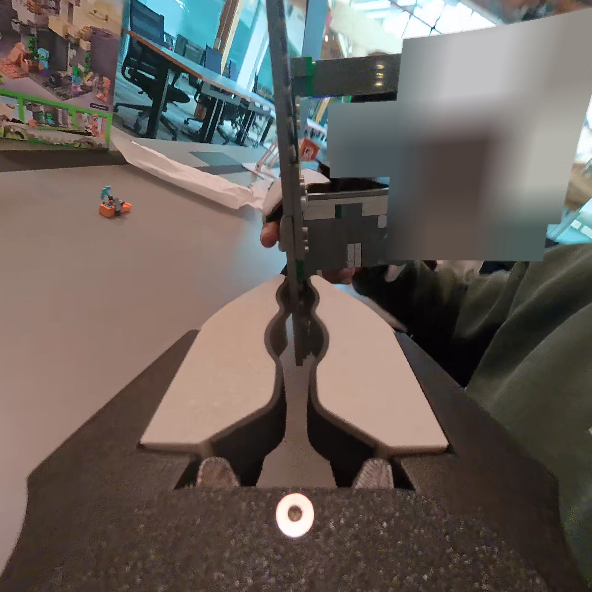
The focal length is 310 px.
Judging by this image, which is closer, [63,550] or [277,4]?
[63,550]

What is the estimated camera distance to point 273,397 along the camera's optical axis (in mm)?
73

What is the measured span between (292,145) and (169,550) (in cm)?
10.9

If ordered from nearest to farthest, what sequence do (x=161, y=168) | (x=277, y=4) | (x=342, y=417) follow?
1. (x=342, y=417)
2. (x=277, y=4)
3. (x=161, y=168)

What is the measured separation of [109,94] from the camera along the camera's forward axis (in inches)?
19.98

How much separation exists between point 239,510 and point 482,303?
1.460ft

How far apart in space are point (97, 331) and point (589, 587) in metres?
0.339

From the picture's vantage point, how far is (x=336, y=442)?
69 mm

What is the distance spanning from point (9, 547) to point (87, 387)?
0.089 m

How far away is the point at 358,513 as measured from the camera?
48mm

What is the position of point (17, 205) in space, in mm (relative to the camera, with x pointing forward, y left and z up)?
(326, 288, 93)

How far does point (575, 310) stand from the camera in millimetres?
287

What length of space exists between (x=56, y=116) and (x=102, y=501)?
0.590 m

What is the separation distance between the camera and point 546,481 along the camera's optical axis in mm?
183

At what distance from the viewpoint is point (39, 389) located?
0.641 ft

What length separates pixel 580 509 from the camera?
0.168 meters

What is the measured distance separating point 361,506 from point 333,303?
0.066 m

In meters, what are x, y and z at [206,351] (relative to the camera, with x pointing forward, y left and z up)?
(0.086, 0.025, -0.016)

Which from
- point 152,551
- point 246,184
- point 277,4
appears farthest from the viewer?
point 246,184

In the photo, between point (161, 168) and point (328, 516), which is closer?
point (328, 516)

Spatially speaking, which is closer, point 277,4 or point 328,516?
point 328,516

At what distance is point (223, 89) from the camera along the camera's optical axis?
9.942ft

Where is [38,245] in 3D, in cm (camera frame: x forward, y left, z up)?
(29.4, 24.0, 4.6)
